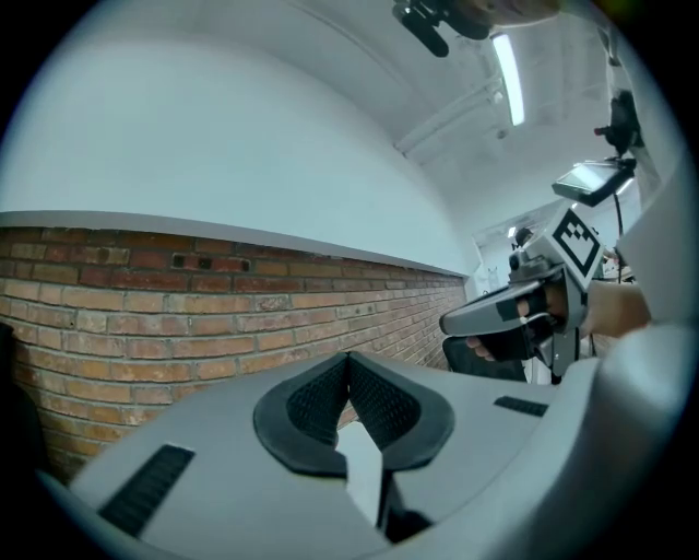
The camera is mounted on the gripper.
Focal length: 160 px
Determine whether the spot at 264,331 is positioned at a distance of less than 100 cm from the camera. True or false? true
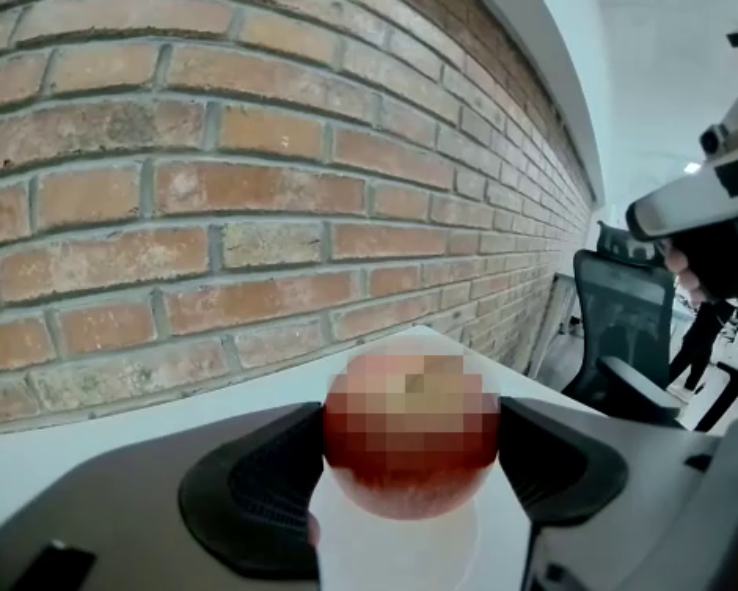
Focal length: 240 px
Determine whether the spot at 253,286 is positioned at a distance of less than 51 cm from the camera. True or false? true
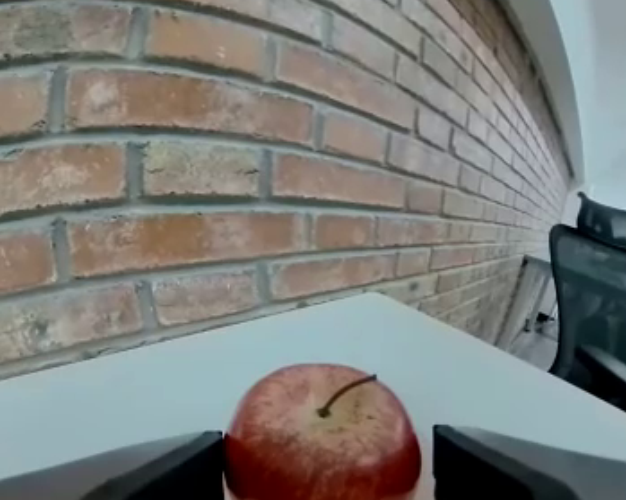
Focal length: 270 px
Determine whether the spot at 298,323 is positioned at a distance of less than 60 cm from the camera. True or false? true
